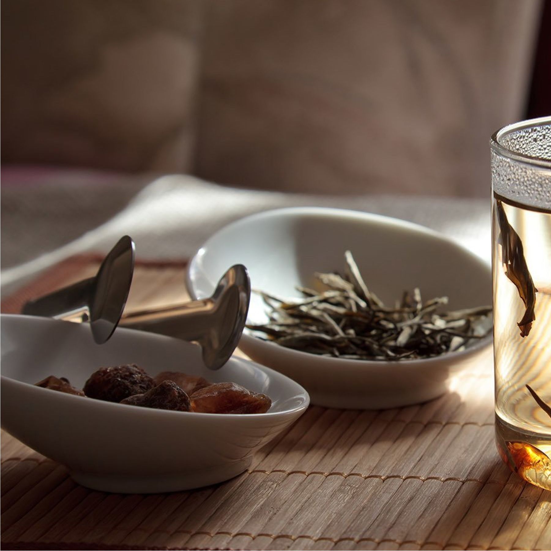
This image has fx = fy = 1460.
Checking the white ceramic bowl at (382, 271) against the point at (522, 333), the one with less depth is the point at (522, 333).
Ranking the point at (89, 465) and the point at (396, 245) by depth, the farther comes out as the point at (396, 245).
The depth of the bowl rim at (354, 217) is 535 mm.
Between the white ceramic bowl at (382, 271) and the bowl rim at (354, 217), the distance is 24 mm.
The distance from the point at (396, 245) to the point at (89, 465) is 171 mm.
From the lens, the point at (520, 217) is about 384 mm away.
The actual distance between the point at (522, 333) and the point at (520, 217) is close to 31 mm.
